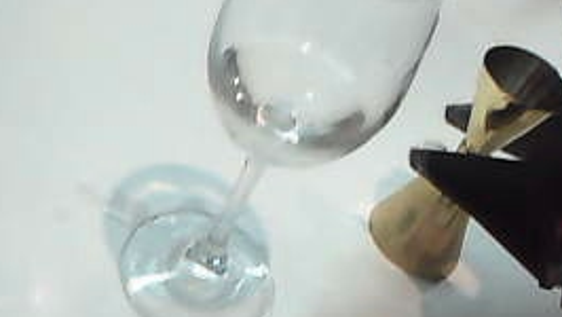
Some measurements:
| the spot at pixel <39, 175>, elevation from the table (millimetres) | 0 |
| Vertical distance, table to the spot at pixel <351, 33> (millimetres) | 183 |
